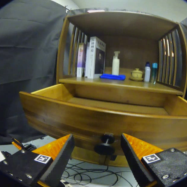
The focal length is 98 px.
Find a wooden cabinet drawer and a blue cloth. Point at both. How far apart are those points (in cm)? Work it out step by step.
Wooden cabinet drawer: pixel (112, 123), depth: about 17.2 cm
Blue cloth: pixel (113, 76), depth: about 52.9 cm
Difference across the image: about 18.3 cm
Depth difference = 52.9 - 17.2 = 35.7 cm
Distance = sqrt(difference across the image^2 + depth difference^2) = sqrt(18.3^2 + 35.7^2) = 40.1 cm
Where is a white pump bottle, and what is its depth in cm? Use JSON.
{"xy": [115, 63], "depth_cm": 55.5}
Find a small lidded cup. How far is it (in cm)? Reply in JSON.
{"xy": [137, 74], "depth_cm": 51.9}
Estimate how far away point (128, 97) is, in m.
0.464
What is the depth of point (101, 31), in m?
0.536
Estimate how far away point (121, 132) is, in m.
0.173
